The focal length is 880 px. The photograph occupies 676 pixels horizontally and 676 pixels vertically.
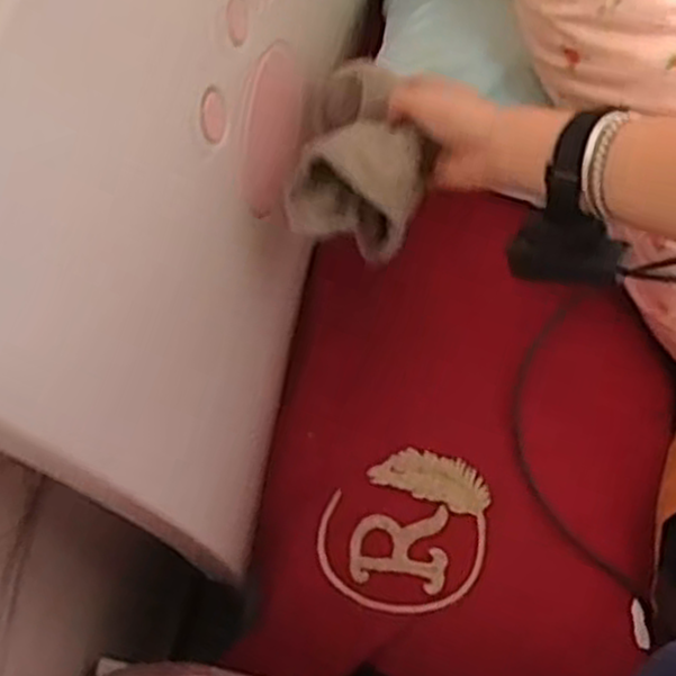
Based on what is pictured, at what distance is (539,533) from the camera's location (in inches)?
27.58

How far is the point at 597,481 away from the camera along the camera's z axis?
2.329 ft

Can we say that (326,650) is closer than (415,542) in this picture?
No

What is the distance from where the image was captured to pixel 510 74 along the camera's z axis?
2.473ft

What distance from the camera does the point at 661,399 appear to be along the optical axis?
0.719 meters

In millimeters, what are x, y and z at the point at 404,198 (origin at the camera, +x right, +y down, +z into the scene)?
(45, -94, 594)

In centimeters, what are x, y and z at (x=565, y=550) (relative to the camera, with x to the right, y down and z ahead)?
(18.2, 17.0, 69.7)

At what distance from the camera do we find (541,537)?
70.0 cm

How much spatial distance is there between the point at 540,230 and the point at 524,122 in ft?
0.229

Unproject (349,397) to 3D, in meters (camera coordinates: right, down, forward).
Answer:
(0.010, 0.052, 0.763)

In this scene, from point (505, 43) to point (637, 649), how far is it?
1.685 ft

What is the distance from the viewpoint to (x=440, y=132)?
58.4 centimetres

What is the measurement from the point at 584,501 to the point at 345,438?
0.670 ft

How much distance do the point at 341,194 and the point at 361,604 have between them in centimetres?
34.6

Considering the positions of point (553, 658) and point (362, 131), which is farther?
point (553, 658)

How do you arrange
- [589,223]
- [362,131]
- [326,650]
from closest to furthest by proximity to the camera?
[589,223]
[362,131]
[326,650]

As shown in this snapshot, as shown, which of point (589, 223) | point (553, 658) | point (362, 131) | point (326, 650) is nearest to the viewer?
point (589, 223)

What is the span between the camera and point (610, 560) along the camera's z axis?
2.284 ft

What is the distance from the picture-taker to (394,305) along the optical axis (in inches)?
29.11

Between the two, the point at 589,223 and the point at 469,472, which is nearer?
the point at 589,223

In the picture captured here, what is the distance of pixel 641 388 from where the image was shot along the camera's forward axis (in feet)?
2.345

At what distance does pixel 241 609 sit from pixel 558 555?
0.354 m

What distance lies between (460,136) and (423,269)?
17.4 centimetres
